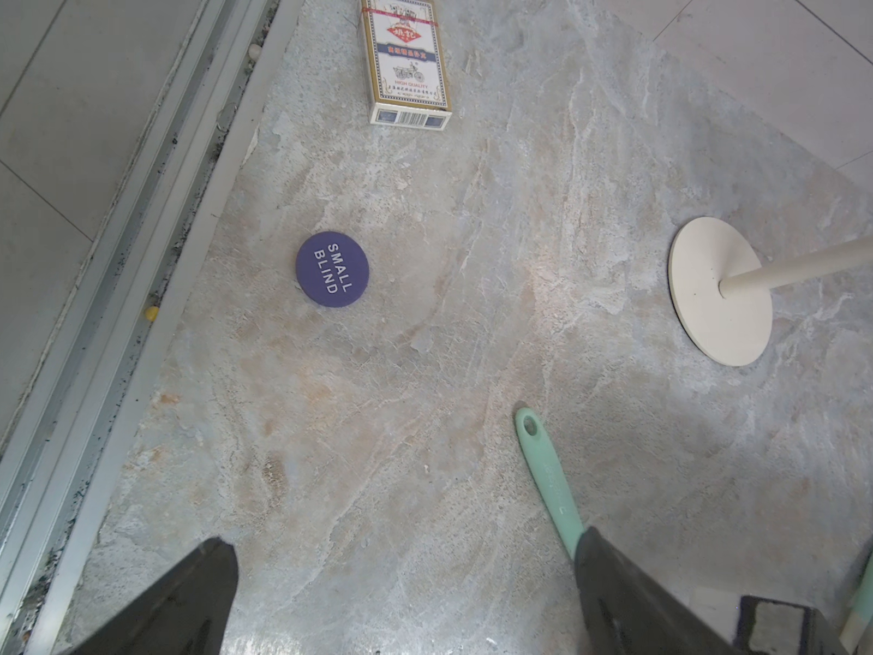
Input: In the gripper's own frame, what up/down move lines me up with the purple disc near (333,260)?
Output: 26 millimeters up
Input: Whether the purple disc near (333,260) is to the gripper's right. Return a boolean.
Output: False
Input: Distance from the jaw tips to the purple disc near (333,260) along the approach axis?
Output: 172 millimeters
